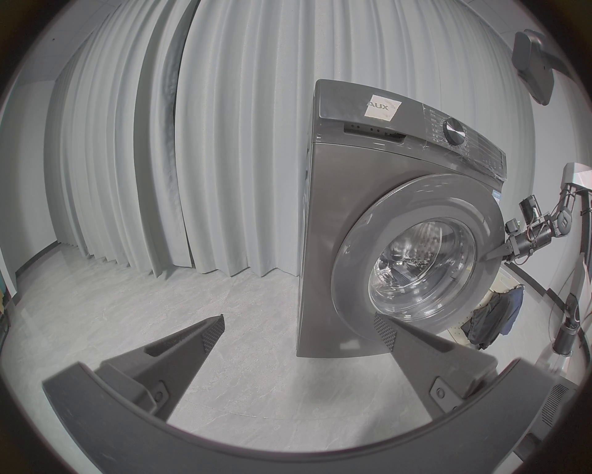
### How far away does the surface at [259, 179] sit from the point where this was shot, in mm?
779 mm.

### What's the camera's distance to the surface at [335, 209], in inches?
11.8 in.

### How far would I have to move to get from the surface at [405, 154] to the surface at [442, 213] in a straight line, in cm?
15.5 cm.

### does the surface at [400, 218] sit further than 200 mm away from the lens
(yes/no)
Yes.

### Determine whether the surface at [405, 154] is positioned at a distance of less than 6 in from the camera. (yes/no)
No.

